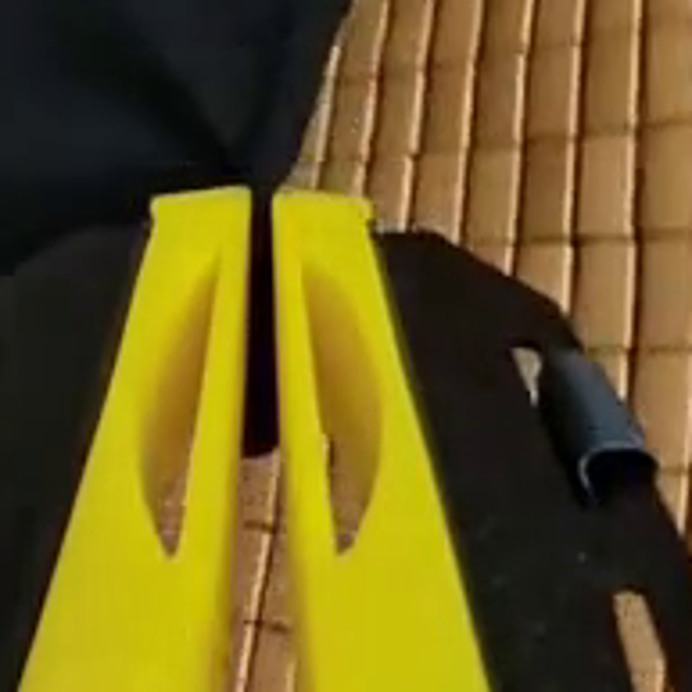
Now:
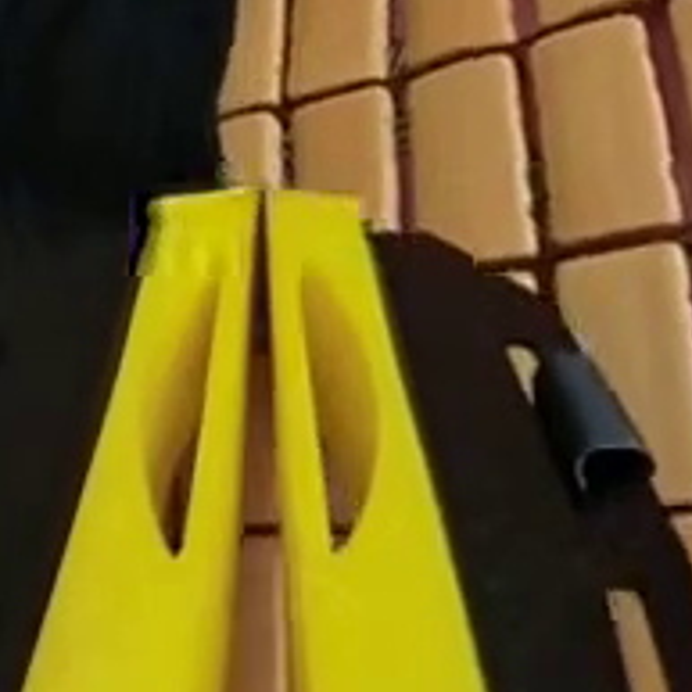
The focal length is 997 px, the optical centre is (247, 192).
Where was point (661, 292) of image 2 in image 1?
out of view
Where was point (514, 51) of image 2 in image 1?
out of view
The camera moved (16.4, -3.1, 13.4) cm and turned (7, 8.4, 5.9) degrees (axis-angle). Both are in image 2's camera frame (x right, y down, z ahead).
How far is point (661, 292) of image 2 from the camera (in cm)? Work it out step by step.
Same point in image 1: out of view, so can't triangulate
Depth by eye: about 14.5 cm
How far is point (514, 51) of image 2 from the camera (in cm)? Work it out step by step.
Same point in image 1: out of view, so can't triangulate
Depth by eye: about 17.6 cm
